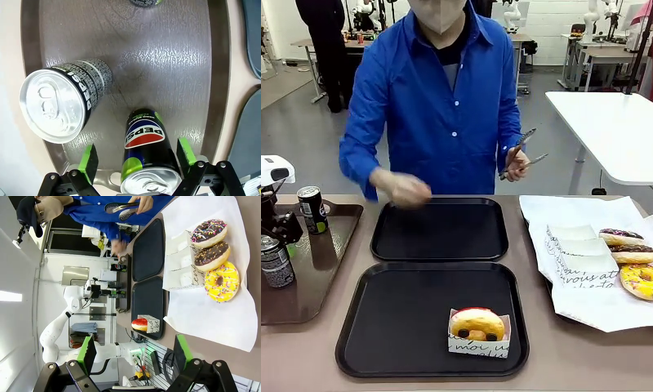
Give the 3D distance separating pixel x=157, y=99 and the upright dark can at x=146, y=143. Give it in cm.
Approximately 9.0 cm
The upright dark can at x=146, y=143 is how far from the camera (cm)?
Approximately 13.0 cm
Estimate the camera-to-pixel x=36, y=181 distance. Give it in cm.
Approximately 30.7 cm
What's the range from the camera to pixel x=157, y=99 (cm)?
Approximately 20.6 cm
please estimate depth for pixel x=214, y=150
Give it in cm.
Approximately 21.0 cm
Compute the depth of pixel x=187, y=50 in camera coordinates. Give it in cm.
Approximately 18.1 cm
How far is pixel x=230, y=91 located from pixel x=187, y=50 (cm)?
Approximately 10.3 cm
